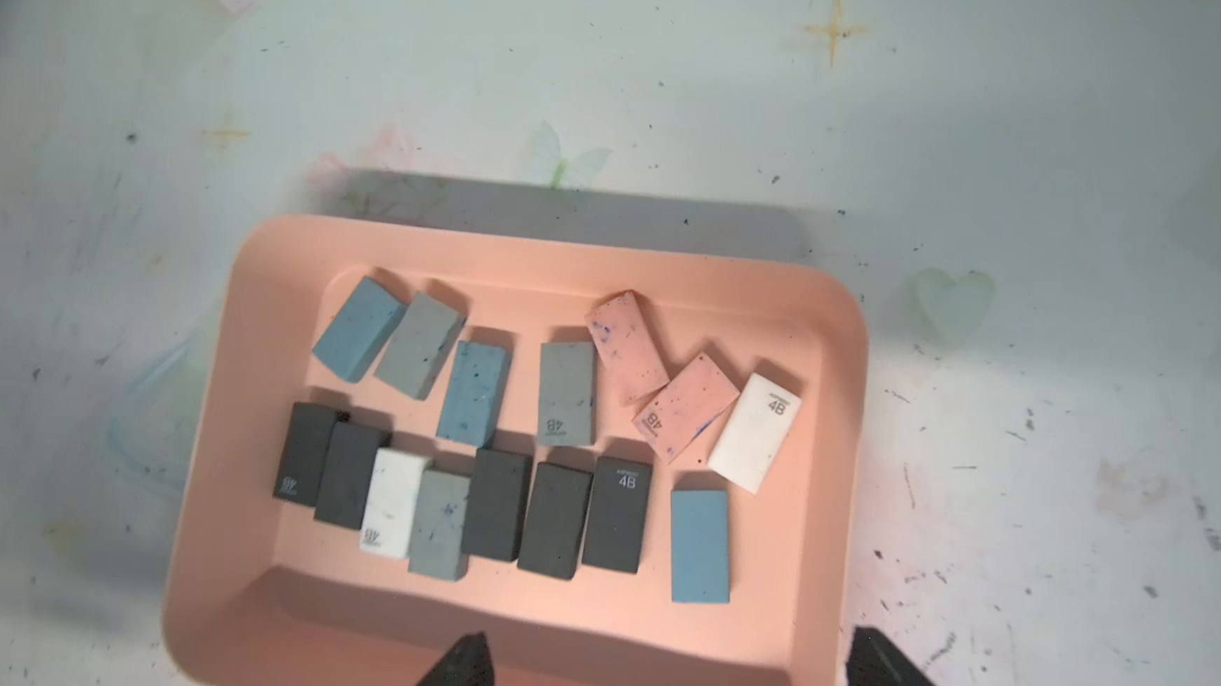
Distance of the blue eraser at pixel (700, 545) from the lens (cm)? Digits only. 20.6
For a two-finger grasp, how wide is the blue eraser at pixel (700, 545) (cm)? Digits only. 2.5
